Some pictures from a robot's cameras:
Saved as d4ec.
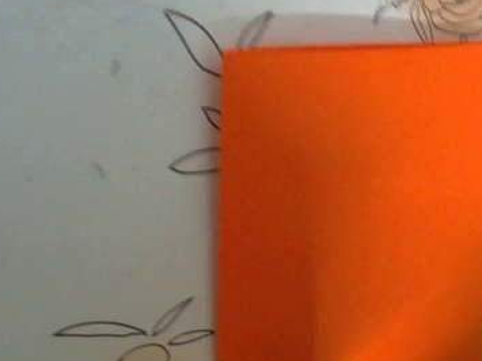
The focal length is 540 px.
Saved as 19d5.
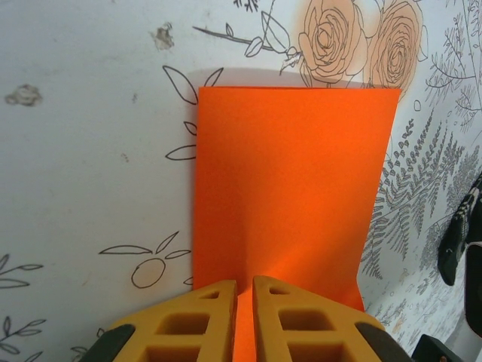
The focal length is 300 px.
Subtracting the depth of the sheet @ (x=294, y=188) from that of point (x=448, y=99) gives 6.3 cm.
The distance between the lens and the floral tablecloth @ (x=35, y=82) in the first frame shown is 5.8 cm.
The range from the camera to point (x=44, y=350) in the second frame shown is 6.1 cm.
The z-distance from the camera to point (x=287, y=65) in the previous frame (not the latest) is 7.2 cm.
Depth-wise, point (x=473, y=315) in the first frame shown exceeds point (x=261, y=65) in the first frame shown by 4.8 cm.
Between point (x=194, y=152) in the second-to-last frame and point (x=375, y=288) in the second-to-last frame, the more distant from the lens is point (x=375, y=288) in the second-to-last frame.
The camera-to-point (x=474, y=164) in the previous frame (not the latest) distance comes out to 10.0 cm.
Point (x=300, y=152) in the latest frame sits 9.1 cm from the camera.
